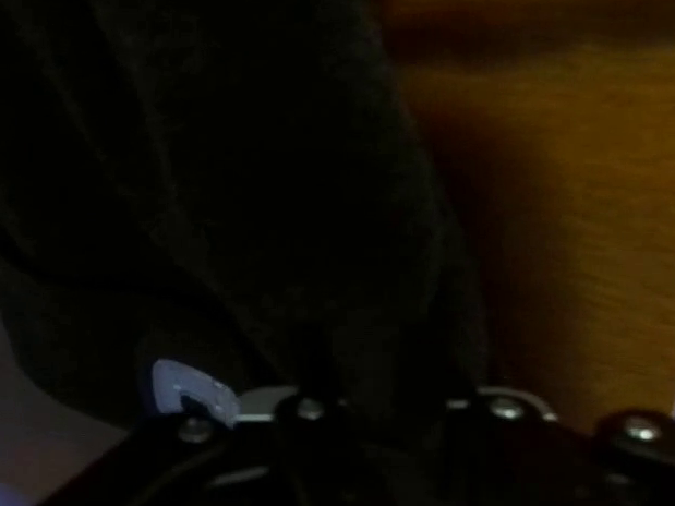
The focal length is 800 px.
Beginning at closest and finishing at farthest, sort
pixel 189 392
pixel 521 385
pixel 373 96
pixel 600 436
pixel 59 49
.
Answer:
pixel 600 436 < pixel 373 96 < pixel 59 49 < pixel 521 385 < pixel 189 392

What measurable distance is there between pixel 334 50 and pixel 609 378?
11.7 centimetres

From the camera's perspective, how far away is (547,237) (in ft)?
0.64

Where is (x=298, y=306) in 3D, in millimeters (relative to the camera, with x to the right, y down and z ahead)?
(-9, 11, 170)

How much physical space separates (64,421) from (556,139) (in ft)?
0.93

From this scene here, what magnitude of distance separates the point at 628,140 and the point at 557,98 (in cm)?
1.6

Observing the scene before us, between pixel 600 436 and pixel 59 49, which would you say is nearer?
pixel 600 436

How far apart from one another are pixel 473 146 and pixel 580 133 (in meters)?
0.02

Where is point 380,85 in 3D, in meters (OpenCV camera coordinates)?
(0.007, -0.031, 0.152)

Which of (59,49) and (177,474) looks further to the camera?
(59,49)

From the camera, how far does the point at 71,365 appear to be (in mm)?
277

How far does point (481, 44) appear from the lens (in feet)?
0.57

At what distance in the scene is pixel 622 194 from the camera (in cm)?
18.3

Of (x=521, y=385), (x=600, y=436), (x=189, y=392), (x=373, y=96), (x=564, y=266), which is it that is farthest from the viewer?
(x=189, y=392)

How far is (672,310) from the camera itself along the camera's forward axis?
19.4 cm

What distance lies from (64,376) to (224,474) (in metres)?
0.19

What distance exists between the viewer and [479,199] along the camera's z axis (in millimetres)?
197

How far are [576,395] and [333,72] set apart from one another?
0.388 feet

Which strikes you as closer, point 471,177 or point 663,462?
point 663,462

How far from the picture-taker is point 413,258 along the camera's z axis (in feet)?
0.54

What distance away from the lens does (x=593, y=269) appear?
196 millimetres

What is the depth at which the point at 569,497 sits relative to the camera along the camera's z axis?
102 mm

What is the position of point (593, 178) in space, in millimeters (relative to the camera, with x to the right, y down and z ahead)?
(54, -16, 183)
